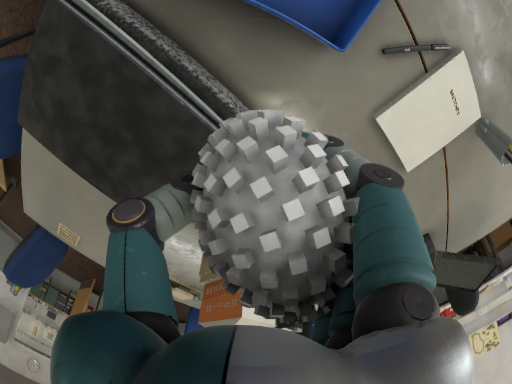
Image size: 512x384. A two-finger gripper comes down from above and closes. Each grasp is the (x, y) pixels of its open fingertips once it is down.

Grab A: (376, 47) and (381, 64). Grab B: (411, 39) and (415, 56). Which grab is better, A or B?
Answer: B

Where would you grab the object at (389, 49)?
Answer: [[415, 37], [417, 56]]

